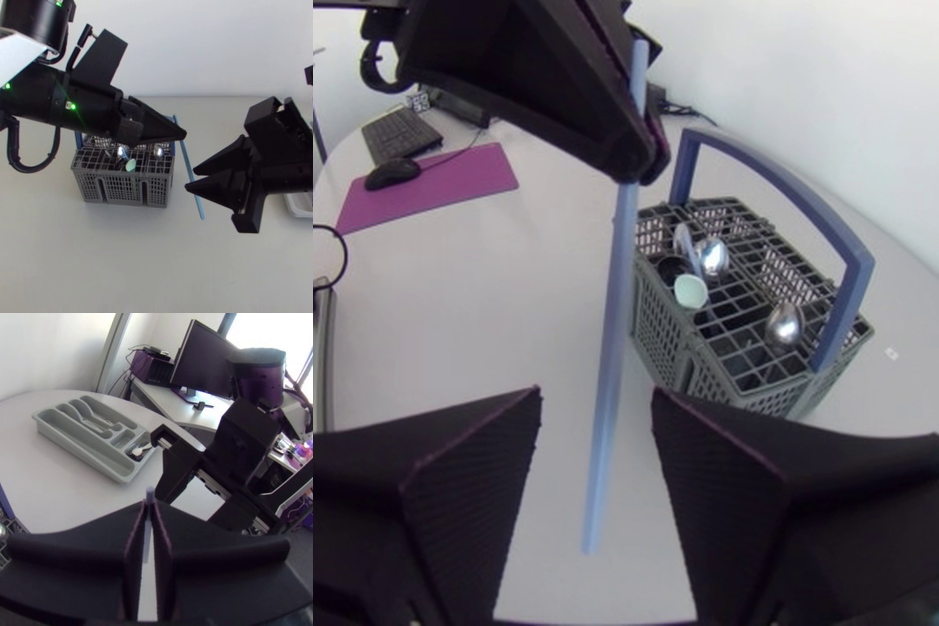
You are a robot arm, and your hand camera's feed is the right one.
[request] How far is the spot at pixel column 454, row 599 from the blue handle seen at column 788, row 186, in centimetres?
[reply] ~26.4 cm
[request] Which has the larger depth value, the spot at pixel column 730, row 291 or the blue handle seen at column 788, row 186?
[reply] The spot at pixel column 730, row 291
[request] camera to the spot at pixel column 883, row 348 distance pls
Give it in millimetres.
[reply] ~422 mm
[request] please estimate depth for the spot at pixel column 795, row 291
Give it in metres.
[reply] ~0.317 m
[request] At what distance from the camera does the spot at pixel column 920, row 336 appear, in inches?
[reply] ~17.2 in
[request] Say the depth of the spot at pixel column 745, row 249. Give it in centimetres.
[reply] ~34.9 cm
